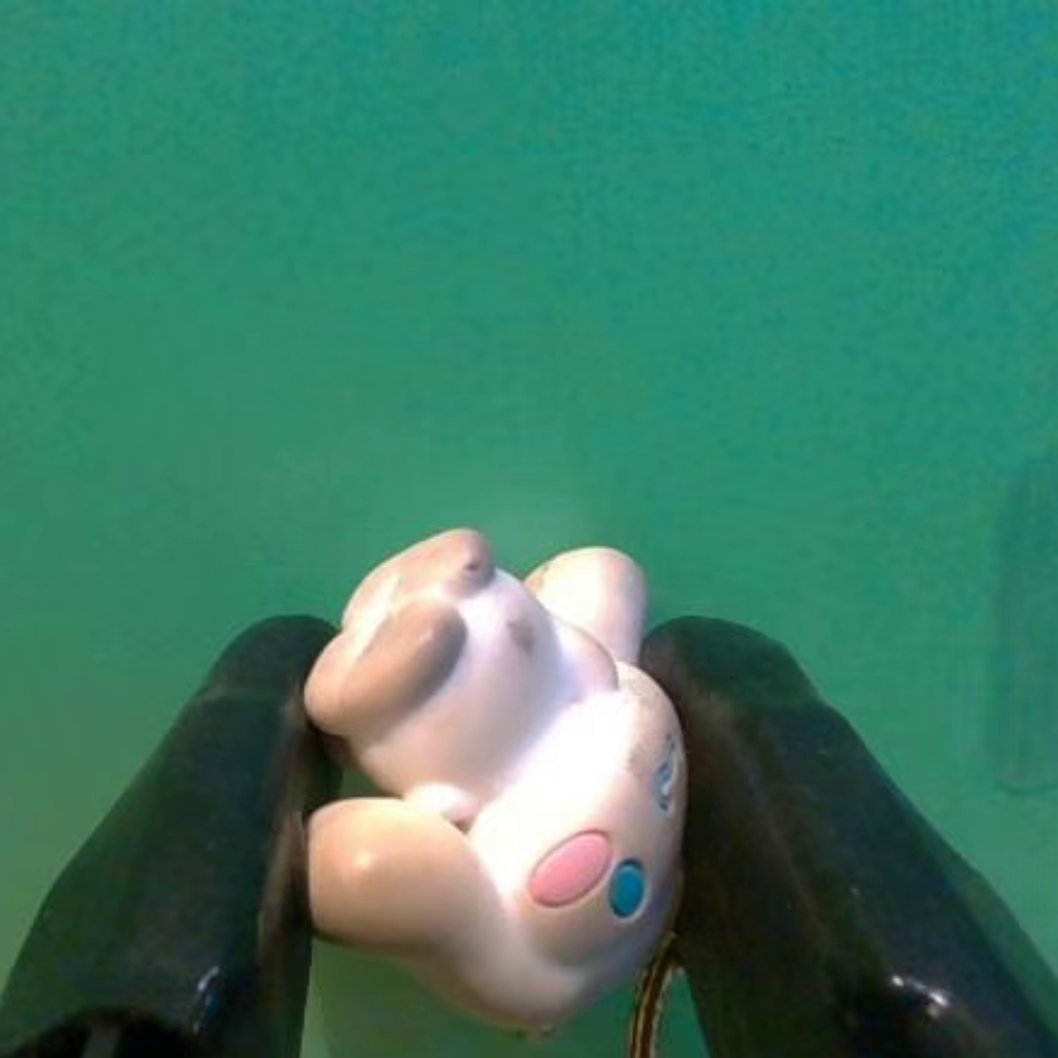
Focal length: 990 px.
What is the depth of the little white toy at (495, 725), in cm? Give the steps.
Real size ≈ 3.7 cm
Endpoints: (495, 559), (495, 1022)
Size in pixels = 1022 − 559 = 463 px
Distance from the camera = focal length × real size / size in pixels = 990 × 3.7 / 463 = 7.9 cm
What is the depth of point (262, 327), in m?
0.096
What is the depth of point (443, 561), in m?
0.080
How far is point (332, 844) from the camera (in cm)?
7.3
